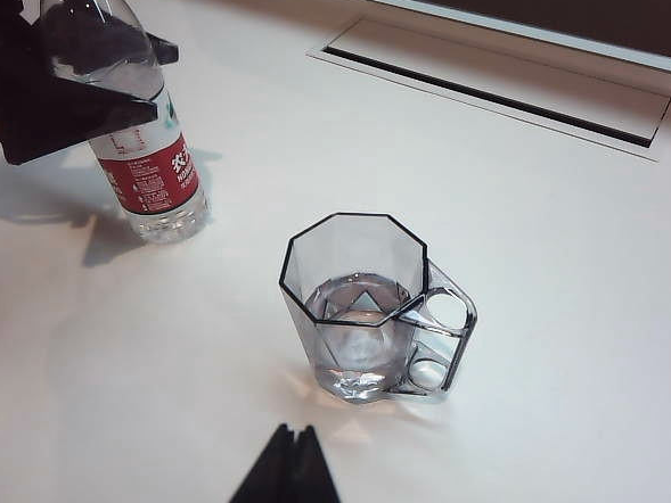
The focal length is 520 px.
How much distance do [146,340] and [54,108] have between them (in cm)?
16.2

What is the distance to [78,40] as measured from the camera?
0.304m

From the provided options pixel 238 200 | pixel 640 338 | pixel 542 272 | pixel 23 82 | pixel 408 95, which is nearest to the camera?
pixel 23 82

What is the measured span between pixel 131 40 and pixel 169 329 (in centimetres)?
19.3

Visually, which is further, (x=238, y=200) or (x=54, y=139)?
(x=238, y=200)

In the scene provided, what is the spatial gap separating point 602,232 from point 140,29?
368 millimetres

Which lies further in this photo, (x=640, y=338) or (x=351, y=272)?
(x=640, y=338)

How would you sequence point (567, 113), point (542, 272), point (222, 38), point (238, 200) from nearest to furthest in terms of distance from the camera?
point (542, 272), point (238, 200), point (567, 113), point (222, 38)

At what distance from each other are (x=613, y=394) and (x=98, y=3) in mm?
391

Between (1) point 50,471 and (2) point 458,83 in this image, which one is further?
(2) point 458,83

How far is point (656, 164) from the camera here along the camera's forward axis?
460 mm

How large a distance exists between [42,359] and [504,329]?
320mm

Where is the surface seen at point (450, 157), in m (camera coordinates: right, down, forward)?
(0.108, -0.088, 0.484)

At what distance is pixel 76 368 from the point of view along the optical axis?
0.359 metres

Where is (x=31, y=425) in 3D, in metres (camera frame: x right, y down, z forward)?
(-0.192, 0.110, 0.333)

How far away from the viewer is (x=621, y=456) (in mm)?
298

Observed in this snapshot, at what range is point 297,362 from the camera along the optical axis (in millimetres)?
350

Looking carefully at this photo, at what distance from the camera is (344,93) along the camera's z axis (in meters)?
0.564

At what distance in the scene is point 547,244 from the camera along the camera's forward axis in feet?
1.334

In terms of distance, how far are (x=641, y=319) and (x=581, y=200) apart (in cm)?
12.0

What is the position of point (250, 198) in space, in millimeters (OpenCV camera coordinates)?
(-76, -47, 462)

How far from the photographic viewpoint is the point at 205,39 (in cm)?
66.1

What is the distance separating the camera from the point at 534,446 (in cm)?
30.5
